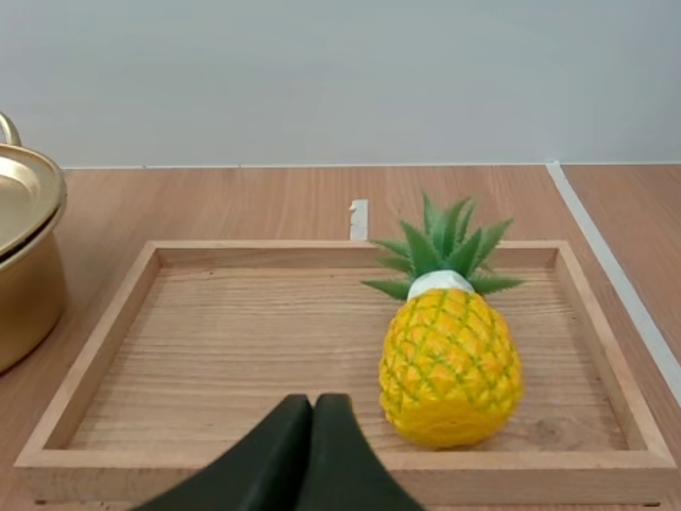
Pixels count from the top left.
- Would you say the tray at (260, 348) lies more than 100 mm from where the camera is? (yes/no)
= yes
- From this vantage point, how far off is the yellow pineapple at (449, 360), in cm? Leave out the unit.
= 20.8
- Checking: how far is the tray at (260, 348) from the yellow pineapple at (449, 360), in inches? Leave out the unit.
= 4.7
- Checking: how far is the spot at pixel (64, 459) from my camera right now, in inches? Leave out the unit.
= 9.0
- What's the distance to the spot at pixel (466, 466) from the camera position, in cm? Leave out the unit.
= 21.3
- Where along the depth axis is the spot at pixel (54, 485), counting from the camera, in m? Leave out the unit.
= 0.232
